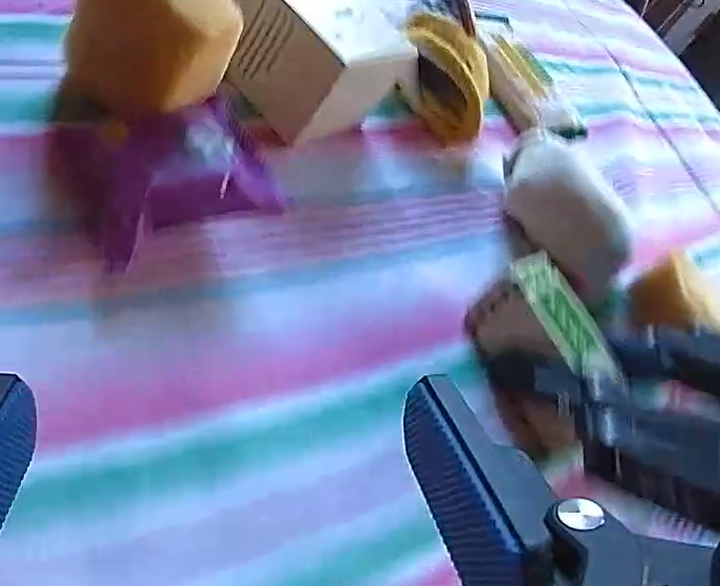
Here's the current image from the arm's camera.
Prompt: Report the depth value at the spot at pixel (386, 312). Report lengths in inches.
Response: 9.4 in.

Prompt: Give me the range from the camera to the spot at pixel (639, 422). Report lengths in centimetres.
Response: 18.2 cm.

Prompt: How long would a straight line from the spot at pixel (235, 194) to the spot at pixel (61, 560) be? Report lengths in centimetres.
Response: 11.7 cm.

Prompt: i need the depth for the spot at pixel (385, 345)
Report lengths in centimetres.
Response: 23.0 cm.

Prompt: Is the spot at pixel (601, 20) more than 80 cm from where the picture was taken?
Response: No.

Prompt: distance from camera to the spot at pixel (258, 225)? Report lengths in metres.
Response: 0.228 m.

